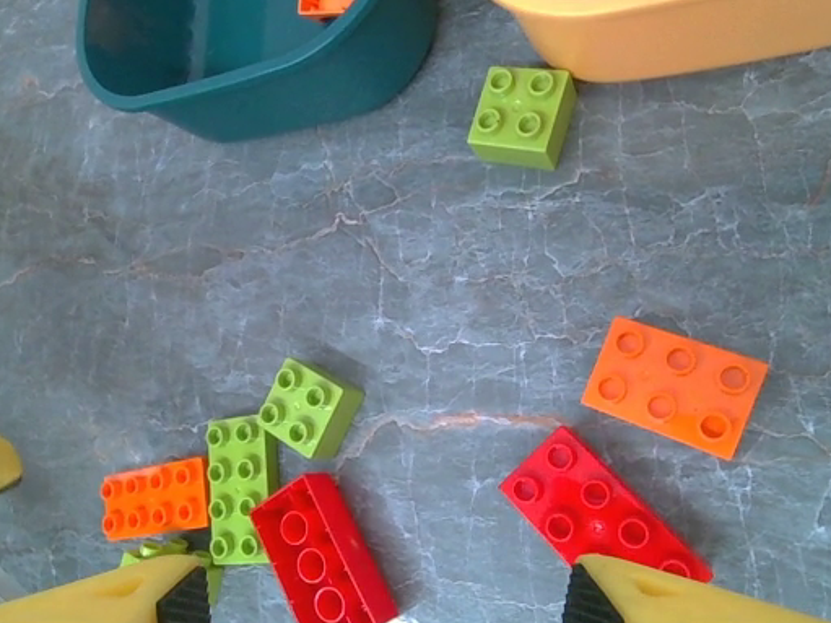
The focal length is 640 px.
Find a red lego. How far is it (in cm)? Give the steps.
Location: (581, 506)
Edges: (573, 564), (639, 498)
Apparent size = √((639 − 573)² + (564 − 498)²) = 93 px
Physical size ≈ 3.0 cm
Distance from the camera = focal length × physical size ÷ apparent size = 640 × 3.0 ÷ 93 = 20.6 cm
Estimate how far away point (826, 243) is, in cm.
20.4
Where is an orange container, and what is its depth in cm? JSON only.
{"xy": [610, 21], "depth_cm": 18.6}
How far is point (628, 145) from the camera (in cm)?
23.7
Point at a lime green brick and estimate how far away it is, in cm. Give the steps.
Location: (241, 449)
Edges: (240, 418), (246, 563)
Apparent size = √((246 − 240)² + (563 − 418)²) = 145 px
Physical size ≈ 6.2 cm
Distance from the camera = focal length × physical size ÷ apparent size = 640 × 6.2 ÷ 145 = 27.4 cm
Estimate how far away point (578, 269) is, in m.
0.238
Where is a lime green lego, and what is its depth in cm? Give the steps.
Location: (527, 106)
Edges: (509, 163), (537, 68)
Apparent size = √((537 − 509)² + (163 − 68)²) = 99 px
Physical size ≈ 3.5 cm
Distance from the camera = focal length × physical size ÷ apparent size = 640 × 3.5 ÷ 99 = 22.6 cm
